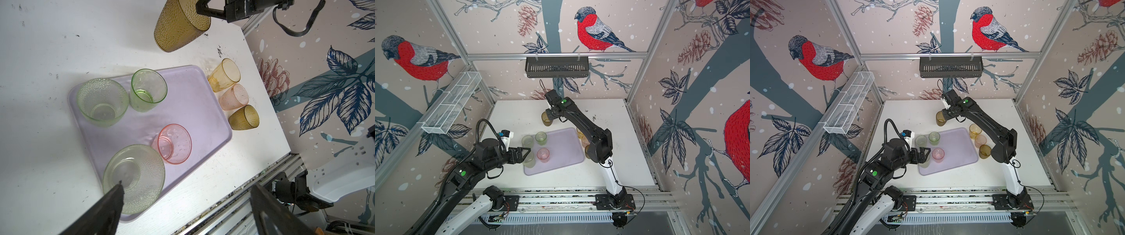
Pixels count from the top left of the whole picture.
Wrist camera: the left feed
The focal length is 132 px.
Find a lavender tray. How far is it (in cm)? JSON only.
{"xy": [192, 102], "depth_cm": 41.8}
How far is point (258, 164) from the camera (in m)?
0.489
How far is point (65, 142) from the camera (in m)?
0.237
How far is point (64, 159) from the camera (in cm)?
23.0
